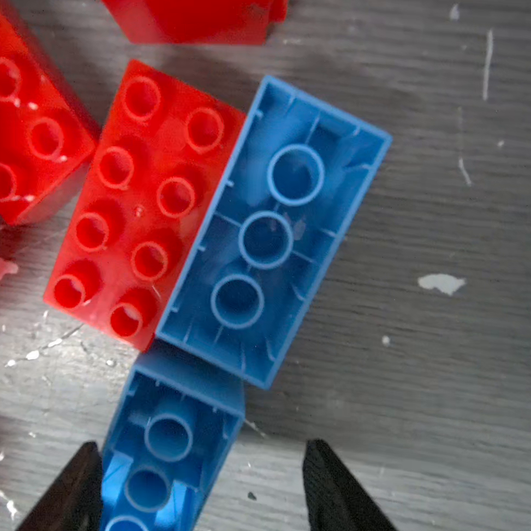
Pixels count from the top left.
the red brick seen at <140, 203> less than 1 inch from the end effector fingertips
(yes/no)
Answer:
No
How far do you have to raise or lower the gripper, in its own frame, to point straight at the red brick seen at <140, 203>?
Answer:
Up by 0.056 m
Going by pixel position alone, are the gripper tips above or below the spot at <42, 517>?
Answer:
Above
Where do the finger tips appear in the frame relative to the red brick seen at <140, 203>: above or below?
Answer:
Below
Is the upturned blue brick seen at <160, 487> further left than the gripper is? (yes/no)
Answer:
Yes
